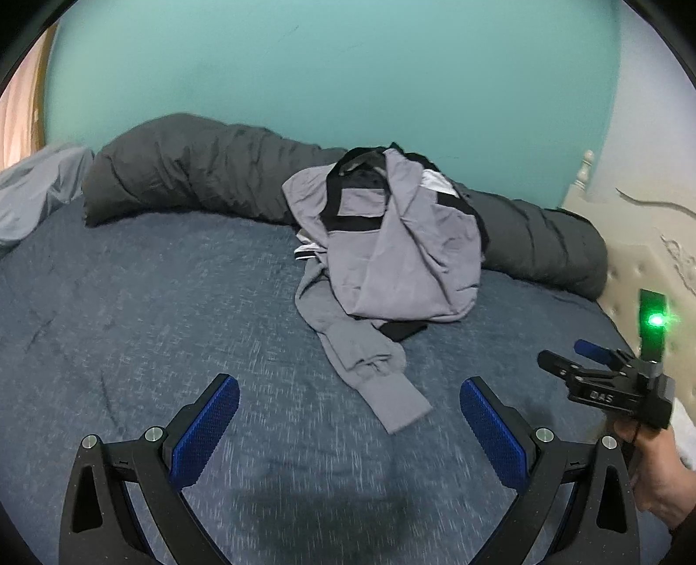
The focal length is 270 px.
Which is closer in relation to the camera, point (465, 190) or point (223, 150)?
point (223, 150)

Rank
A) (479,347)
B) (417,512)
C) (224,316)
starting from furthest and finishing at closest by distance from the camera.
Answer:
(479,347)
(224,316)
(417,512)

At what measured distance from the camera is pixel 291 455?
9.14 inches

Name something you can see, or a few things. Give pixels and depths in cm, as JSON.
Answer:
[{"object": "dark duvet", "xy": [194, 172], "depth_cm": 47.4}, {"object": "blue bed", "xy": [128, 313], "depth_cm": 29.6}]

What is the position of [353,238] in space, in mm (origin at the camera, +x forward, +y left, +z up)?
(487, -9, 81)

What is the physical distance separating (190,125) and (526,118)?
3.613ft

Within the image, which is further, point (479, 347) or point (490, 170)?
point (490, 170)

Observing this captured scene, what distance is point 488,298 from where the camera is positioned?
574 millimetres

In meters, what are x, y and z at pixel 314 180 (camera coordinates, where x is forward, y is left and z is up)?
(0.561, 0.074, 0.225)

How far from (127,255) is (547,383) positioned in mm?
843

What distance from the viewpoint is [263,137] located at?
0.60 m

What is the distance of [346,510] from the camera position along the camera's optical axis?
0.20m

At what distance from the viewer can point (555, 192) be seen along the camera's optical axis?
0.88m

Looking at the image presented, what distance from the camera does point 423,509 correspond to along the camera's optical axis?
0.21m

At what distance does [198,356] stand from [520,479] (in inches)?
13.32

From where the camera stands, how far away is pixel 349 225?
19.92 inches

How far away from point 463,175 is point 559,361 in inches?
33.19

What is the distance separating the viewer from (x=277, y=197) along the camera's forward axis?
1.825ft
